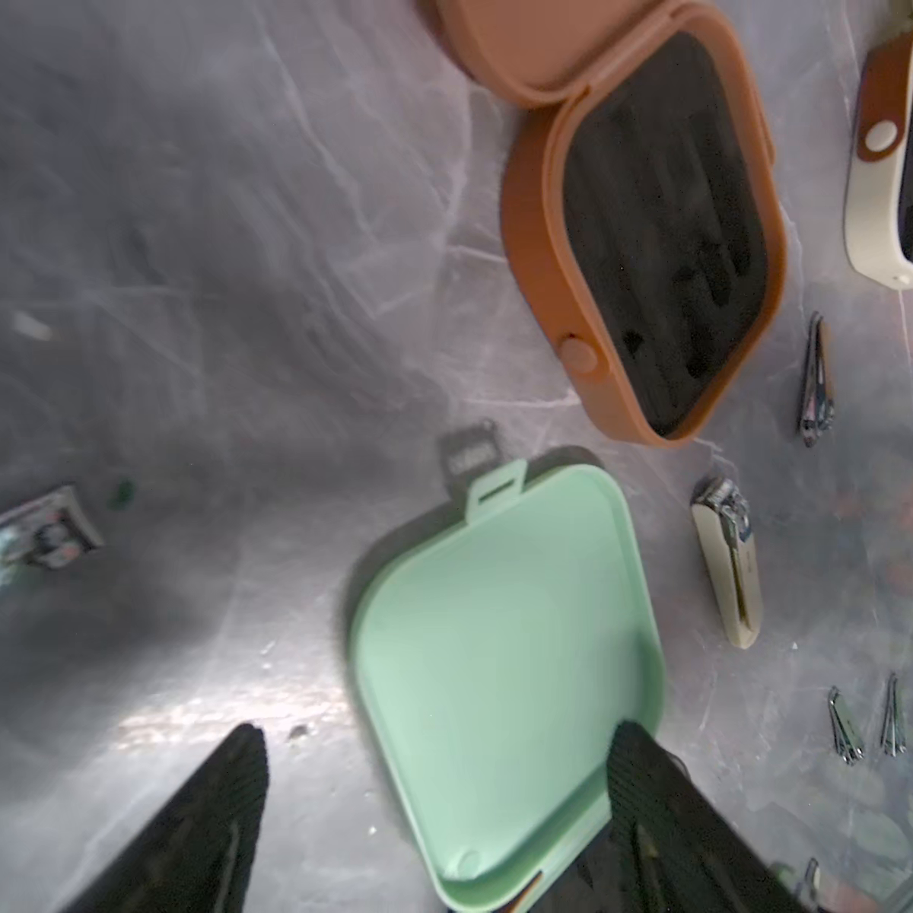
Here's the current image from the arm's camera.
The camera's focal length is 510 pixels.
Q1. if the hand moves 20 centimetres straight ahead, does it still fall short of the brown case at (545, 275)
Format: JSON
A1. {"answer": false}

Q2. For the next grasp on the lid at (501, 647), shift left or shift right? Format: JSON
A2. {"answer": "right"}

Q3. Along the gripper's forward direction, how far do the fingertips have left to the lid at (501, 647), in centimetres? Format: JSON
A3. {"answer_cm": 5.8}

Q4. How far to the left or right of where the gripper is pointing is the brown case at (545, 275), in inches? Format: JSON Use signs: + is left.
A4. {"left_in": -1.1}

